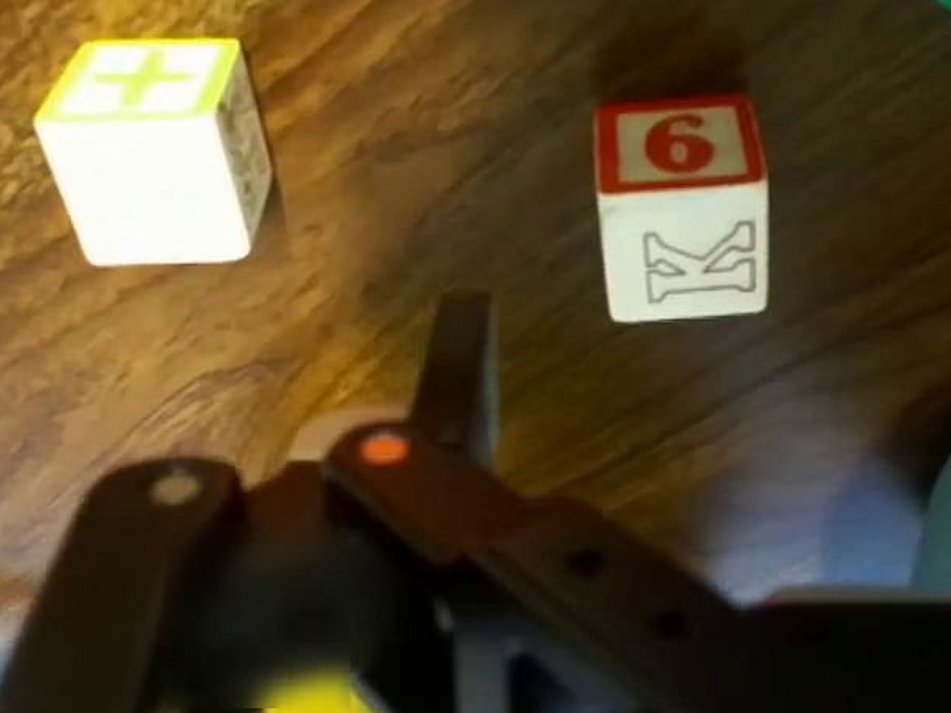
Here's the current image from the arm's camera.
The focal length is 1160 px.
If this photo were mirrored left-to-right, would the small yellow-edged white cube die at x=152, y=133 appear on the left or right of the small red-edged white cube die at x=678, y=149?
right
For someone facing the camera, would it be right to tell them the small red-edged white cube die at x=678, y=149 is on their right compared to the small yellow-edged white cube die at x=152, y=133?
no
